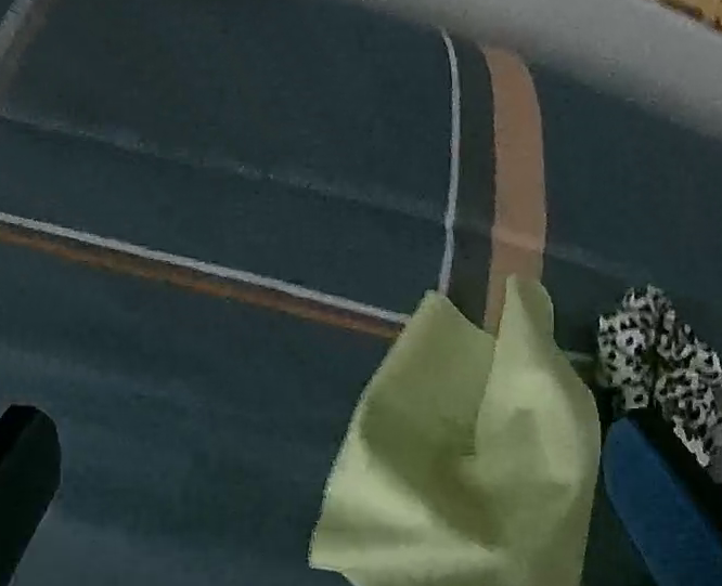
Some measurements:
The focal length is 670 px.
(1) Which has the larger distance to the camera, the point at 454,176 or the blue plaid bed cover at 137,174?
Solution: That's the point at 454,176.
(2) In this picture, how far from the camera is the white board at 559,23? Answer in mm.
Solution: Depth: 328 millimetres.
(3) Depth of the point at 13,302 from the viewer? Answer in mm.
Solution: The depth is 201 millimetres.
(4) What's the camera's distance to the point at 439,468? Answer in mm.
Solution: It's 219 millimetres away.
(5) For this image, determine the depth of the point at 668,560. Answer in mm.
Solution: Maybe 86 millimetres.
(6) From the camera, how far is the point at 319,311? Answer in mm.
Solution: Estimated at 237 millimetres.
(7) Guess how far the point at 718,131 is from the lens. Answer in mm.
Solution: It's about 389 millimetres away.
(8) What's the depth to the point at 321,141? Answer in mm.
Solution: It's about 262 millimetres away.
